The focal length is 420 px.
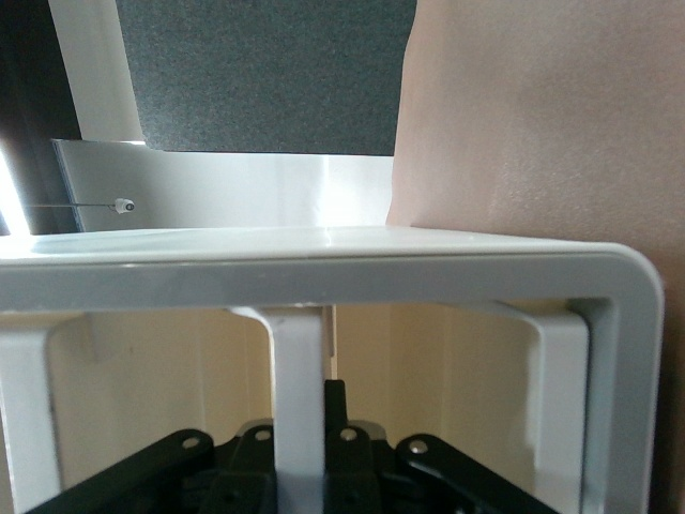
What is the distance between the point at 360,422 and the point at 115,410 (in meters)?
0.078

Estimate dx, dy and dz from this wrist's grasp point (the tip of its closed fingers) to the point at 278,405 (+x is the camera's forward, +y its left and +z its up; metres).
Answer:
(-0.064, 0.006, 0.027)

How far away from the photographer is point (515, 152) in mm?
195

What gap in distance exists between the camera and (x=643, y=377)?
9.9 cm

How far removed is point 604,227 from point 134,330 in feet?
0.532

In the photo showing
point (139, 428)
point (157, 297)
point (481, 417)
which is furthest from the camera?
point (481, 417)

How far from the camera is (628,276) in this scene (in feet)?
0.313

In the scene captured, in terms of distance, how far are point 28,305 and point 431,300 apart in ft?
0.297

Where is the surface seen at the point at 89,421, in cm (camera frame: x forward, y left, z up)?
(11.6, 7.2, -4.5)

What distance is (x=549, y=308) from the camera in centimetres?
10.4

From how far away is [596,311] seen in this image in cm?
10.1

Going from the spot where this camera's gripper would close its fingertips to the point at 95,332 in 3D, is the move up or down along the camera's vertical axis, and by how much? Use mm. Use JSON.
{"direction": "up", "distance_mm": 41}

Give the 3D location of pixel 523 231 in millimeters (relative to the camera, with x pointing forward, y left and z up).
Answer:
(185, -79, 13)

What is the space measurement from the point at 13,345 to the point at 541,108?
0.643ft

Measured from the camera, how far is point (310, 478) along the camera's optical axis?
10.2 cm

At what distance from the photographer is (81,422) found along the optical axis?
112mm

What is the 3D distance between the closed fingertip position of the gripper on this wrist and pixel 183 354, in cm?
7.3

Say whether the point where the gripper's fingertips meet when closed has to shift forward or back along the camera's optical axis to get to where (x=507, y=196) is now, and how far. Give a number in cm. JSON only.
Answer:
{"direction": "forward", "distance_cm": 3.8}

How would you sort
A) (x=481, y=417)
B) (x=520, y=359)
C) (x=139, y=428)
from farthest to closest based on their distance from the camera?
1. (x=481, y=417)
2. (x=139, y=428)
3. (x=520, y=359)

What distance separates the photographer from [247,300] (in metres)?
0.092

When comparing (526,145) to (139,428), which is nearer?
(139,428)

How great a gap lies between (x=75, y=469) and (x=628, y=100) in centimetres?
18.7

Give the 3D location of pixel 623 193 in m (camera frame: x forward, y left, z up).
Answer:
(0.123, -0.083, 0.020)

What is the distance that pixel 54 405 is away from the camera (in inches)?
4.02

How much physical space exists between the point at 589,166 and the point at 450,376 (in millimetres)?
147

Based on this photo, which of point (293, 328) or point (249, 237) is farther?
point (249, 237)

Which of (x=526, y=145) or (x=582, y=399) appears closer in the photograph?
(x=582, y=399)
